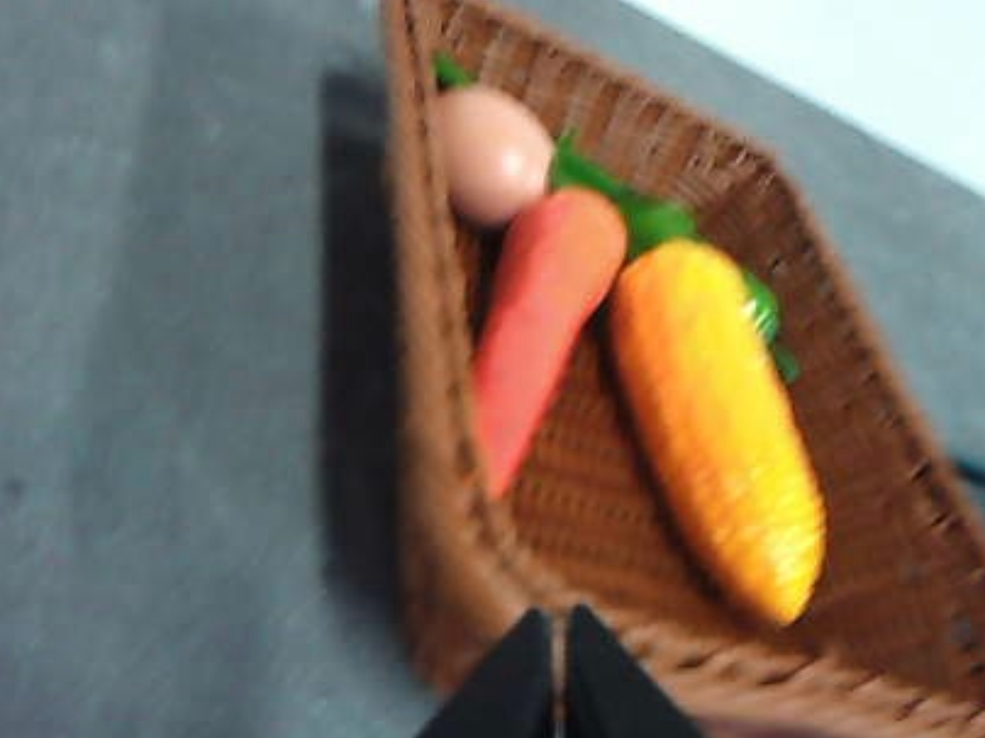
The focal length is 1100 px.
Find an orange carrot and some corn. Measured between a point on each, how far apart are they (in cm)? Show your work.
Orange carrot: pixel (566, 247), depth ≈ 35.4 cm
Corn: pixel (700, 383), depth ≈ 33.8 cm
Gap in the image plane ≈ 6.0 cm
Depth gap = 35.4 - 33.8 = 1.6 cm
Total distance = √(gap in the image plane² + depth gap²) = √(6.0² + 1.6²) = 6.2 cm
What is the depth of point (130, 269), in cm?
31.5
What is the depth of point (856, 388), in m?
0.395
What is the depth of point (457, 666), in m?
0.254
